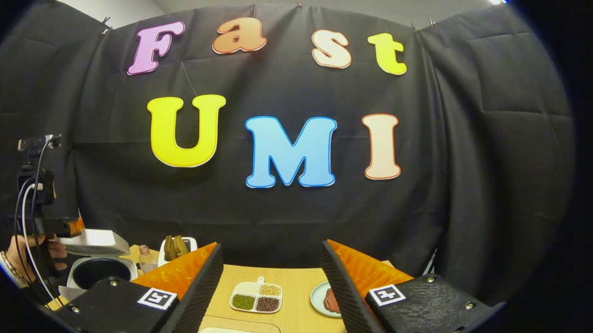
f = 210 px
Depth to the bench seen at 300,309, please. Give it in cm. Roughly is fine. Format: JSON
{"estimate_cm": 47}
Work out how far the spot at 261,299 is from the camera's viewpoint. Give it in cm. Roughly is fine. Format: JSON
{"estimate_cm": 50}
distance from camera to the chopstick holder seen at 177,247? Give it in cm. Roughly is fine. Format: JSON
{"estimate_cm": 47}
